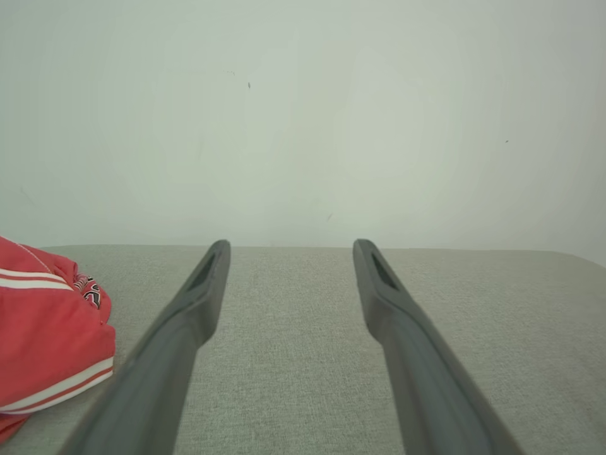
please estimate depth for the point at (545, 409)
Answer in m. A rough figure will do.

0.26 m

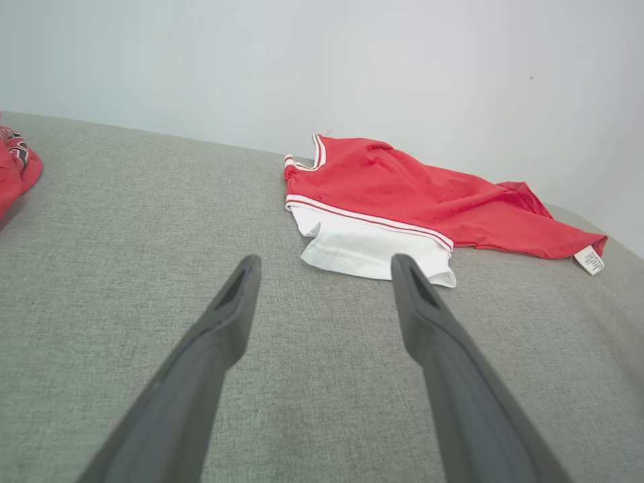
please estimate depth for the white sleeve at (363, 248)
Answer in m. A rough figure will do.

0.25 m

